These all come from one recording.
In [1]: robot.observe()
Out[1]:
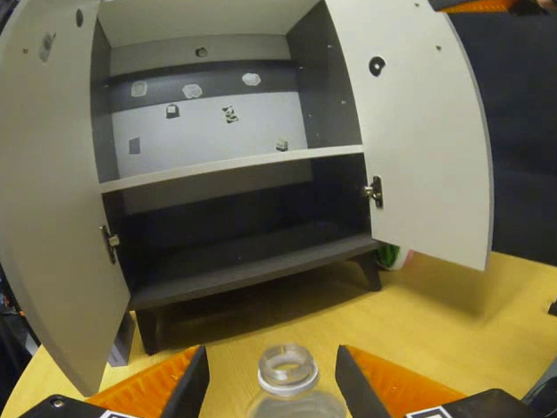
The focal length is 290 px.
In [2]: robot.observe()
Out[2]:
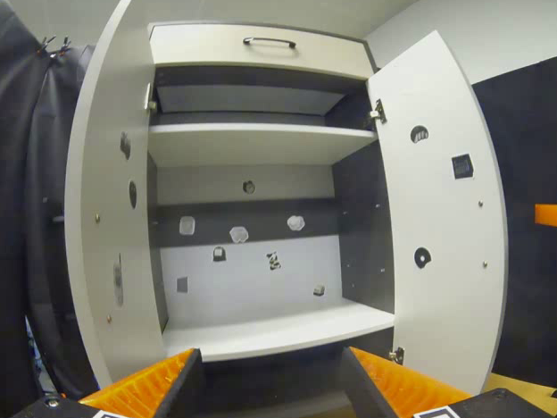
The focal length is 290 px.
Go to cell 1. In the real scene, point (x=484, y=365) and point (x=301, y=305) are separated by 15 inches, point to point.
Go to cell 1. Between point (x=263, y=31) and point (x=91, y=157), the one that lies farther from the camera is point (x=263, y=31).
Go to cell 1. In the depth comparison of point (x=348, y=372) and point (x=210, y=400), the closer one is point (x=348, y=372).
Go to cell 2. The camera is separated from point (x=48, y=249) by 23 inches.
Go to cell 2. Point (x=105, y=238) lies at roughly 9 inches from the camera.
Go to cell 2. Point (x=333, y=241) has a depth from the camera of 31 inches.
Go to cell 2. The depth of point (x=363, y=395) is 4 inches.
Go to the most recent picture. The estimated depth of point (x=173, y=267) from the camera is 26 inches.
